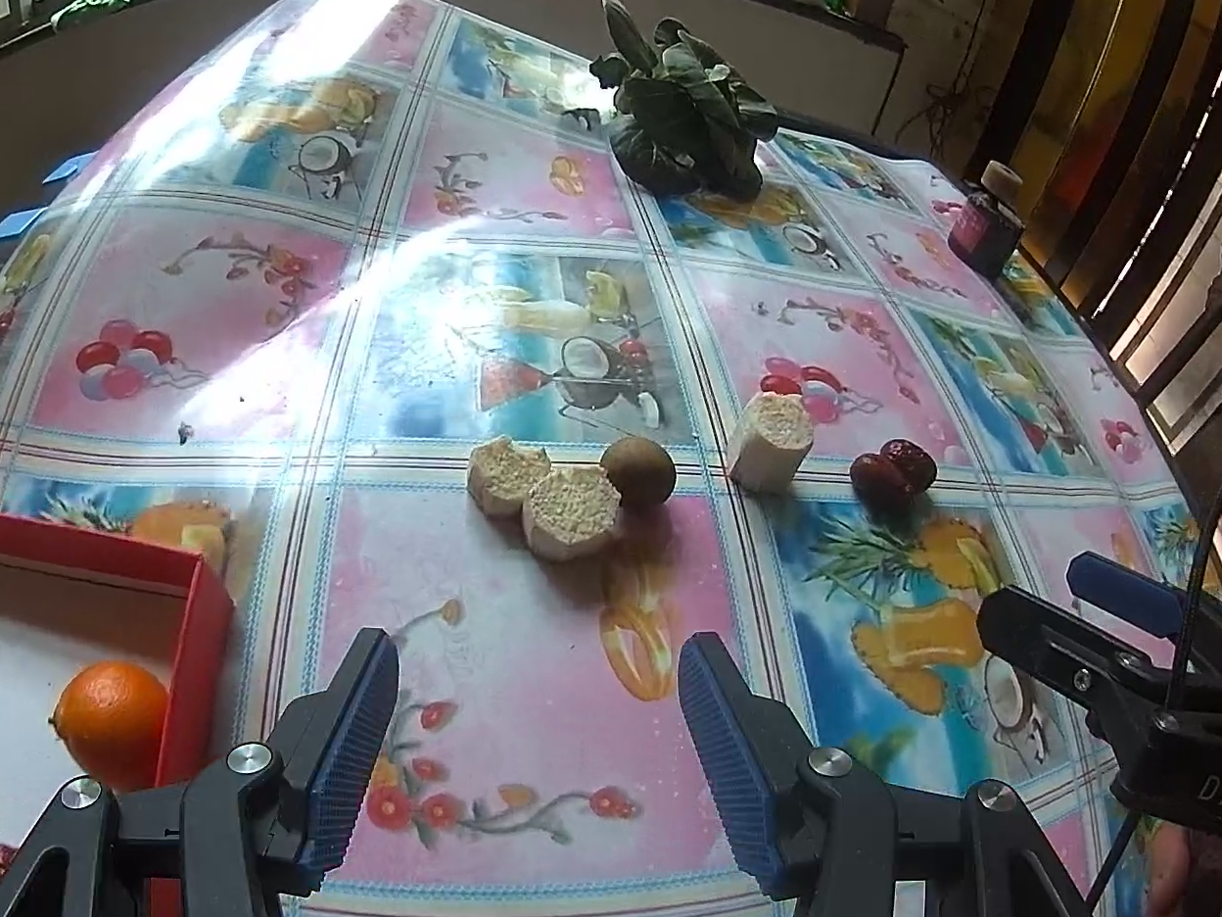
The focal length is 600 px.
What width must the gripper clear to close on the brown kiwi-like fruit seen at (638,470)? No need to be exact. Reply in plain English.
The brown kiwi-like fruit seen at (638,470): about 2 centimeters.
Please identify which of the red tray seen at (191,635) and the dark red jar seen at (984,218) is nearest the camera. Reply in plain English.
The red tray is closer.
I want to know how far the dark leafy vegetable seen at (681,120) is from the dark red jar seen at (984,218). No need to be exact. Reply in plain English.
It comes to 27 centimeters.
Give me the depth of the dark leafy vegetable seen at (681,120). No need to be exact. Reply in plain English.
Roughly 33 centimeters.
